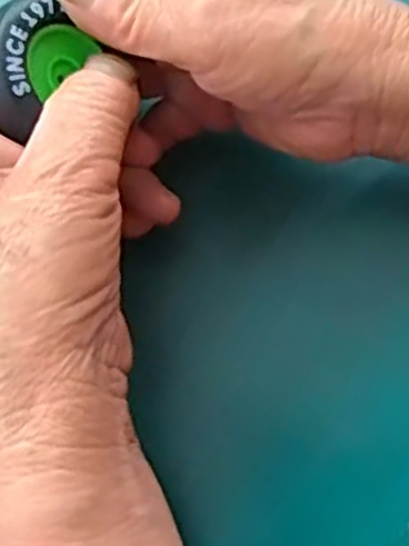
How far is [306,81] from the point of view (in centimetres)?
21.9

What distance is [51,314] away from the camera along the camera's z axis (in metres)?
0.20

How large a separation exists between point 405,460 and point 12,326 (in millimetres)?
134

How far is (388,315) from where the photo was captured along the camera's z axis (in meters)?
0.27

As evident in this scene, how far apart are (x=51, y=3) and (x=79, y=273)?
3.25 inches

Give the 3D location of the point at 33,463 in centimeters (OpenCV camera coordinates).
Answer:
(-4.0, 4.6, 19.9)

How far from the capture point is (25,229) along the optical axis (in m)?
0.20

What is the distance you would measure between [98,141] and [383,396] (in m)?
0.13

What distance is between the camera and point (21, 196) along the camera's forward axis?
20.9 centimetres

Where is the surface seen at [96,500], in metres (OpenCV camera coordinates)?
(-0.026, 0.056, 0.203)

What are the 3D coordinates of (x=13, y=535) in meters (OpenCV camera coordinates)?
(-0.045, 0.063, 0.199)

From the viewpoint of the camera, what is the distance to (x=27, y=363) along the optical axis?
201 millimetres

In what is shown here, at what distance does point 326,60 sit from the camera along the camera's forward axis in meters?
0.22

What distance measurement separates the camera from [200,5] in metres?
0.21

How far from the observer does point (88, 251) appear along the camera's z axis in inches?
8.17
